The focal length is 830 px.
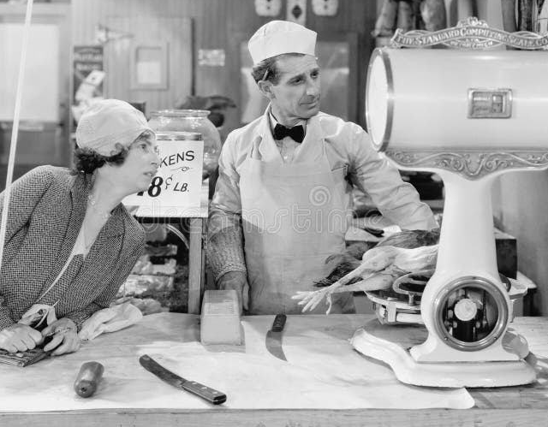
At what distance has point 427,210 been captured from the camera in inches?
110

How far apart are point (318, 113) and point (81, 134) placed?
3.44ft

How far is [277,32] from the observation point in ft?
9.00

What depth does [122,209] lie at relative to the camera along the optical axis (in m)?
2.20

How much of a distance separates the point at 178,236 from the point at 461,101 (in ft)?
5.73

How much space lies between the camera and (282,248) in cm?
288

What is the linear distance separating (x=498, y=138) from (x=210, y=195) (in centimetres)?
167

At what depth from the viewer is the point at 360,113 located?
8182mm

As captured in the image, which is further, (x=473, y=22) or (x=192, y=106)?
(x=192, y=106)

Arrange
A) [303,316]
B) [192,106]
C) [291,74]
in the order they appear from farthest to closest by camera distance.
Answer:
[192,106], [291,74], [303,316]

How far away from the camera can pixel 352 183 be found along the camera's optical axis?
303 cm

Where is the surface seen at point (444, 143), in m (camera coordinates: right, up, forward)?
(0.34, 0.14, 1.64)

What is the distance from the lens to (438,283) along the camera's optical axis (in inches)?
66.4

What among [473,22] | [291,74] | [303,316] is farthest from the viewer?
[291,74]

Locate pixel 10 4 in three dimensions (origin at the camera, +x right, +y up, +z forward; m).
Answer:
(-2.85, 2.26, 8.91)

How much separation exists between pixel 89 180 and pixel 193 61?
6.09 metres

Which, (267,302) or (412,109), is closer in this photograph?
(412,109)

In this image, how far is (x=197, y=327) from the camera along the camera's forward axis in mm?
2121

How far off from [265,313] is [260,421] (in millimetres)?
1354

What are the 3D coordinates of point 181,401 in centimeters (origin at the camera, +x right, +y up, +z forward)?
(-18, -36, 160)

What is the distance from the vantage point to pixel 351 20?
322 inches

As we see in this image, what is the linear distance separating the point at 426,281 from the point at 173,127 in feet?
3.55

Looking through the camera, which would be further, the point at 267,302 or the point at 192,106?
the point at 192,106
